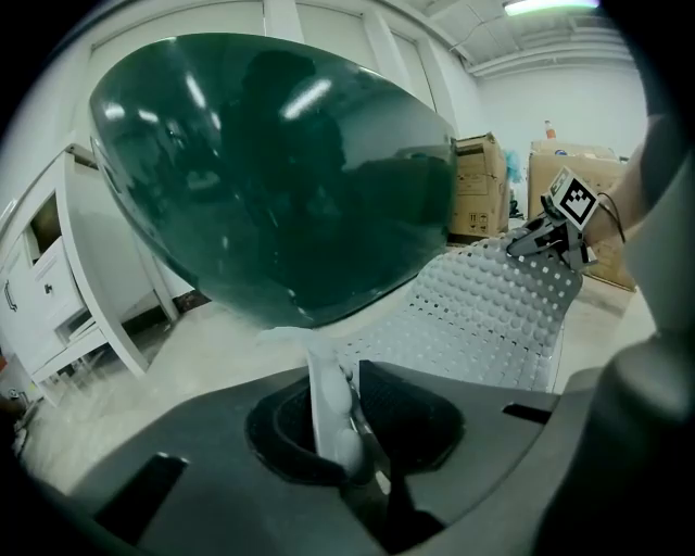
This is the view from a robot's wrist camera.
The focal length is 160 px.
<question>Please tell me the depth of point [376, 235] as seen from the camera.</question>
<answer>14.4 in</answer>
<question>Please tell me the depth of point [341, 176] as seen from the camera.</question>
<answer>10.1 in</answer>
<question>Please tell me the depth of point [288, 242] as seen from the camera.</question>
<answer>10.3 in</answer>
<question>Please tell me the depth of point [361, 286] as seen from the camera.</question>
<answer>16.3 in</answer>
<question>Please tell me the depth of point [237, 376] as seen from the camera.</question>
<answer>12.0 in</answer>
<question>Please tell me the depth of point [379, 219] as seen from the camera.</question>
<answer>13.9 in</answer>
